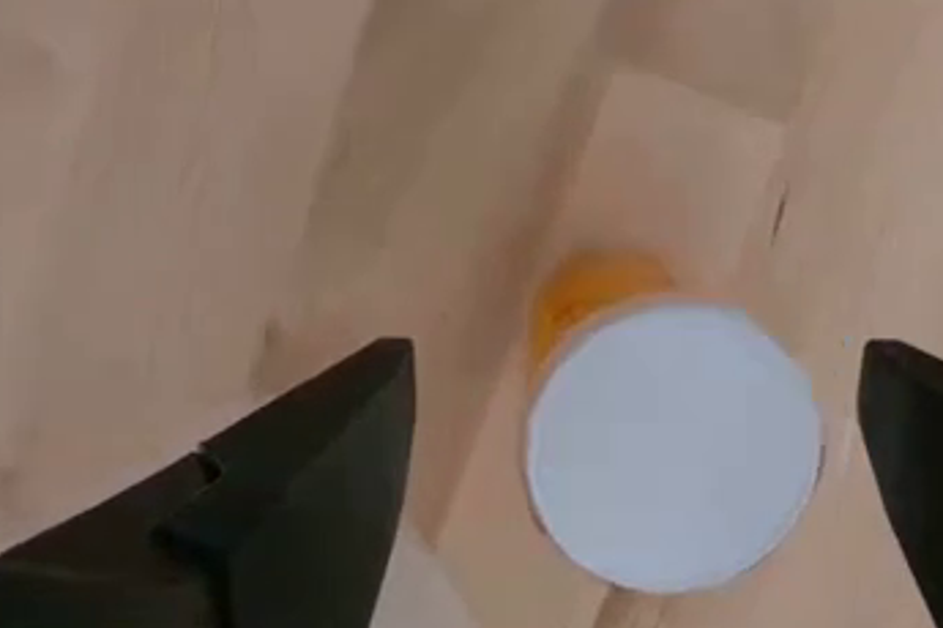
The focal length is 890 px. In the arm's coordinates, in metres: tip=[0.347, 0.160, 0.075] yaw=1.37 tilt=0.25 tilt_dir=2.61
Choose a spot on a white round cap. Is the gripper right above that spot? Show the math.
White round cap: pixel (676, 419)
Spot straight below the gripper: (629, 335)
Gap right in the picture ≈ 0.007 m
Gap up in the picture ≈ -0.013 m
Picture right, in the arm's axes = (cos(yaw), sin(yaw)) = (cos(1.37), sin(1.37)) = (0.199, 0.980)
Picture up, in the arm's axes = (-sin(yaw), cos(yaw)) = (-0.980, 0.199)
Move = gap right × picture right + gap up × picture up = 0.007 × (0.199, 0.980) + (-0.013) × (-0.980, 0.199) = (0.014, 0.004) m
New position = tip + move = (0.347, 0.160) + (0.014, 0.004) = (0.361, 0.164) m
Distance to move = √(0.014² + 0.004²) = 0.015 m
Lined up (within 0.02 m)? 0.015 < 0.02, so yes
